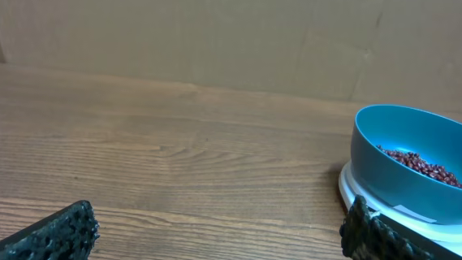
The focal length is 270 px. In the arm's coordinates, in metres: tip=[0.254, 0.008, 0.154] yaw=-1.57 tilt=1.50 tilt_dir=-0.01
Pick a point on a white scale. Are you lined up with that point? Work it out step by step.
White scale: pixel (459, 236)
Spot straight below the gripper: below the picture
Gap right in the picture: about 0.256 m
Gap up in the picture: about 0.106 m
Picture right, in the arm's axes = (cos(yaw), sin(yaw)) = (cos(-1.57), sin(-1.57)) = (0.001, -1.000)
Picture up, in the arm's axes = (-sin(yaw), cos(yaw)) = (1.000, 0.001)
Move = gap right * picture right + gap up * picture up = 0.256 * (0.001, -1.000) + 0.106 * (1.000, 0.001) = (0.106, -0.256) m
Target = tip + move = (0.254, 0.008) + (0.106, -0.256) = (0.360, -0.248) m
Length of the move = sqrt(0.106^2 + (-0.256)^2) = 0.277 m
Lined up (within 0.02 m)? 0.277 >= 0.02, so no
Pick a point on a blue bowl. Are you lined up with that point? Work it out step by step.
Blue bowl: pixel (407, 129)
Spot straight below the gripper: below the picture
Gap right in the picture: about 0.265 m
Gap up in the picture: about 0.244 m
Picture right, in the arm's axes = (cos(yaw), sin(yaw)) = (cos(-1.57), sin(-1.57)) = (0.001, -1.000)
Picture up, in the arm's axes = (-sin(yaw), cos(yaw)) = (1.000, 0.001)
Move = gap right * picture right + gap up * picture up = 0.265 * (0.001, -1.000) + 0.244 * (1.000, 0.001) = (0.244, -0.265) m
Target = tip + move = (0.254, 0.008) + (0.244, -0.265) = (0.498, -0.257) m
Length of the move = sqrt(0.244^2 + (-0.265)^2) = 0.360 m
Lined up (within 0.02 m)? 0.360 >= 0.02, so no
